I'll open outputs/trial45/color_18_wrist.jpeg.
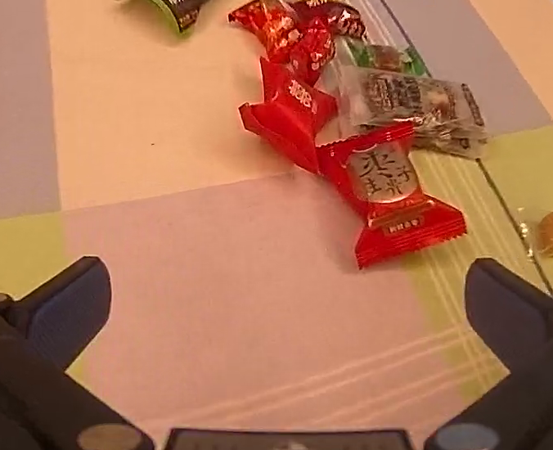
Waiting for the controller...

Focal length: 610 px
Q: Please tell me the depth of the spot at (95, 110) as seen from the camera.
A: 0.288 m
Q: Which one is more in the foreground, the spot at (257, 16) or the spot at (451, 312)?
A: the spot at (451, 312)
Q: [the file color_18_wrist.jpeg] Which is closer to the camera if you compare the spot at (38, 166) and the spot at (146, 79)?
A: the spot at (38, 166)
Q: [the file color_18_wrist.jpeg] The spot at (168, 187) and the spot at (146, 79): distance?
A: 0.068 m
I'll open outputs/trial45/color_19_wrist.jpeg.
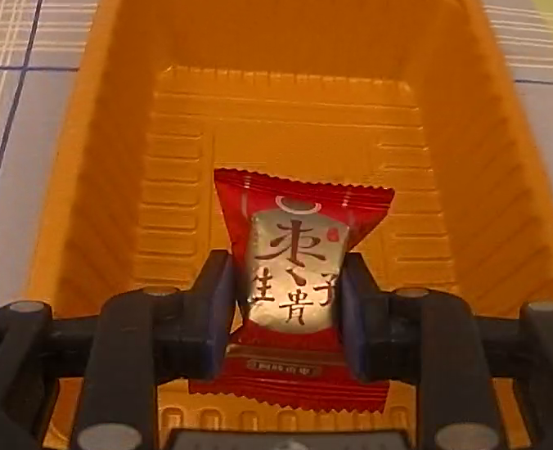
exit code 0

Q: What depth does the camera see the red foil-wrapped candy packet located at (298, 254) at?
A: 0.150 m
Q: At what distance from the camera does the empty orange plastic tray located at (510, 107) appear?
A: 0.281 m
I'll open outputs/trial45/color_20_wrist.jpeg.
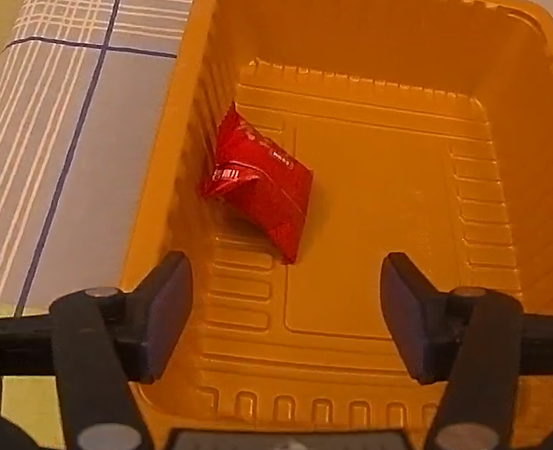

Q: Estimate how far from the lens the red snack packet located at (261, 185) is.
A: 0.269 m
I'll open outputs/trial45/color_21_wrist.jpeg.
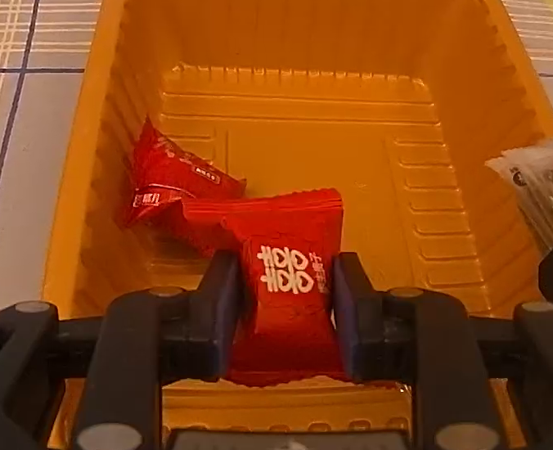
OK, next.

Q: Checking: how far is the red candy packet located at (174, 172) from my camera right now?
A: 0.250 m
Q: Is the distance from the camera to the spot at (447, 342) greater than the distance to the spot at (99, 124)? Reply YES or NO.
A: NO
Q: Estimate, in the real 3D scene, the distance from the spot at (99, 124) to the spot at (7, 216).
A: 0.085 m
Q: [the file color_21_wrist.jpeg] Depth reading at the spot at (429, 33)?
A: 0.336 m
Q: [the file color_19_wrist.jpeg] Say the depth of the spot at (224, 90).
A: 0.353 m
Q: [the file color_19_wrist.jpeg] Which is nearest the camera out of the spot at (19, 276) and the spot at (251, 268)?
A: the spot at (251, 268)
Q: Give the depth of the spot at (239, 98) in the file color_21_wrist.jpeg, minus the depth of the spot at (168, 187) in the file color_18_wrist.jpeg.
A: 0.059 m
